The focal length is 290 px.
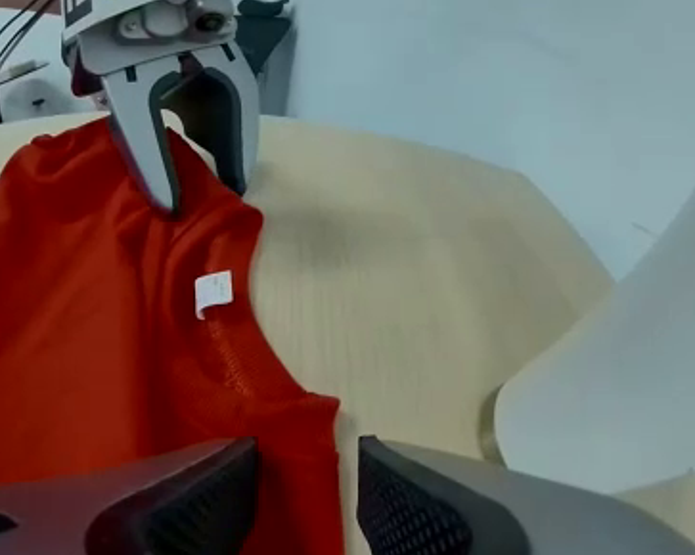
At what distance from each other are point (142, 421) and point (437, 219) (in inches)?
10.72

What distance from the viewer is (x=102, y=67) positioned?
0.105m

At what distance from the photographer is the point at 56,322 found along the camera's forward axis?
104 mm

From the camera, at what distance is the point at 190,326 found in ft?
0.403

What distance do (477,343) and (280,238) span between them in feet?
0.488

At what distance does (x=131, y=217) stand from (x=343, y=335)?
154mm

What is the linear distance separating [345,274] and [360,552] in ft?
0.492

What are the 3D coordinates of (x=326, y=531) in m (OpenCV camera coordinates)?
(-0.005, 0.091, 0.082)

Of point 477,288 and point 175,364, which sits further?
point 477,288

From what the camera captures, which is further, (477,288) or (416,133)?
(416,133)

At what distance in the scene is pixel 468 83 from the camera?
0.553 m

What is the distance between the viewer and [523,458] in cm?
10.6

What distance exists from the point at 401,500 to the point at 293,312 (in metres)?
0.107

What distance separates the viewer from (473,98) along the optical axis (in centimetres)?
55.1

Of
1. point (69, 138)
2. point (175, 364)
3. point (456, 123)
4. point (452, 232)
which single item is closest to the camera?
point (175, 364)

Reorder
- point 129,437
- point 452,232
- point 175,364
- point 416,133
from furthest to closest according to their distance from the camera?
point 416,133 → point 452,232 → point 175,364 → point 129,437

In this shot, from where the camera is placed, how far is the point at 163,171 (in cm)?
15.3

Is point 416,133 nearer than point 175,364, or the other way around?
point 175,364

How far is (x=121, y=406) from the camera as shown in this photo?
0.090 m

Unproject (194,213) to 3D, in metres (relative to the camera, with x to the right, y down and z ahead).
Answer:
(-0.100, -0.044, 0.173)

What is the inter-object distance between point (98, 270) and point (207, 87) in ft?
0.476

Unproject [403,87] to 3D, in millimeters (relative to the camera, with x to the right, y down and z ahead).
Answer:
(166, -535, 746)

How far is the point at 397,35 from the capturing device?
0.713m
